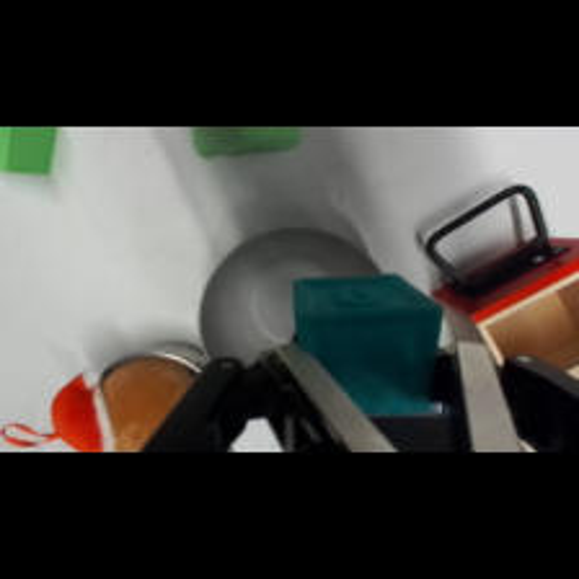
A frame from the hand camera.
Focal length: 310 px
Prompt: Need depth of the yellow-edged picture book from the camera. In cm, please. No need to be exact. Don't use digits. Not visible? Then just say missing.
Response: missing

Prompt: Where in the image can you see a round grey bowl? Not visible? Then just say missing.
Response: (252, 290)

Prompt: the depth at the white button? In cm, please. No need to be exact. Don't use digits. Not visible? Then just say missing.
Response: missing

Prompt: Does this frame include the teal-blue cube?
Response: yes

Prompt: I want to know how far the point at (96, 140) is from the point at (502, 347). In cm, please. No need to be exact. Don't use digits.
Response: forty-five centimetres

